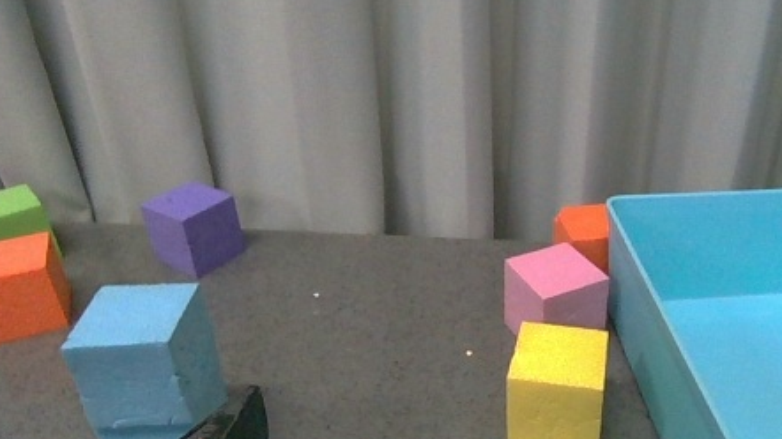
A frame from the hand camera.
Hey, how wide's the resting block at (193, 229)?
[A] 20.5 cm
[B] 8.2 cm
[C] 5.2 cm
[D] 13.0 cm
[B]
